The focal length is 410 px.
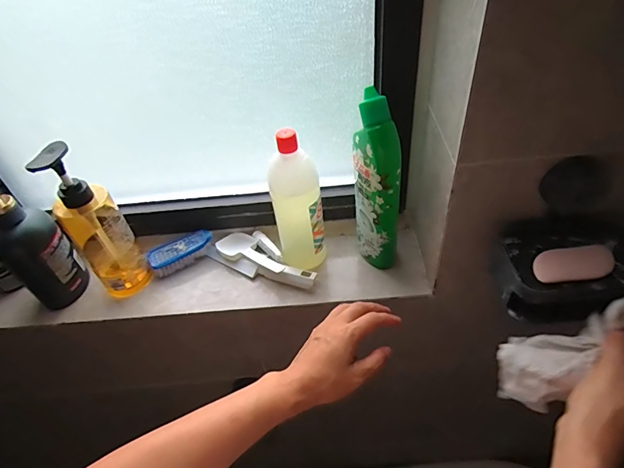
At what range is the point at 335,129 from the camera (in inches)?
21.14

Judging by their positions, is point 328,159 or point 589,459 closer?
point 589,459

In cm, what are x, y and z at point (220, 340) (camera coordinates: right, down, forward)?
(-13.4, 15.7, 59.9)

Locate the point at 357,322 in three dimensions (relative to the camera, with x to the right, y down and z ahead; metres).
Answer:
(0.048, 0.094, 0.434)

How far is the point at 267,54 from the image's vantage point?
0.468 metres

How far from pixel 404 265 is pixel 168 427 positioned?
36.1 cm

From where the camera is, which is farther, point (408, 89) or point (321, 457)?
point (321, 457)

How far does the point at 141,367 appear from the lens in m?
0.653

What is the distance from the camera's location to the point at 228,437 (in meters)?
0.366

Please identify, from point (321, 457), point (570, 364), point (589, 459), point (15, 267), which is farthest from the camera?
point (321, 457)

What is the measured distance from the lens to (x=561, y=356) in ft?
1.230

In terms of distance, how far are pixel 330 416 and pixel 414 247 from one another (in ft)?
2.320

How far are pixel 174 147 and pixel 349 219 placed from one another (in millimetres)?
288

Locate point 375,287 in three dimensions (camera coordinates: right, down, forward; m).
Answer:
(0.086, 0.073, 0.559)

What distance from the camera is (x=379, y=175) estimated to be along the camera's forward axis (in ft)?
1.508

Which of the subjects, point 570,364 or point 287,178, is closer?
point 570,364

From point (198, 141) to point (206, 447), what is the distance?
1.380 feet

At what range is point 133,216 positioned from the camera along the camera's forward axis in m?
0.600

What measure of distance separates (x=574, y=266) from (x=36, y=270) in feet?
2.027

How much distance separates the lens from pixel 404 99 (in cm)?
49.0

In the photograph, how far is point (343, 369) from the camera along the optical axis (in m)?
0.411

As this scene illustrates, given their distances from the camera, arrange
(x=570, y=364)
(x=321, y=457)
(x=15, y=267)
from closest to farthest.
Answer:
(x=570, y=364) < (x=15, y=267) < (x=321, y=457)

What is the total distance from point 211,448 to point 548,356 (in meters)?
0.319
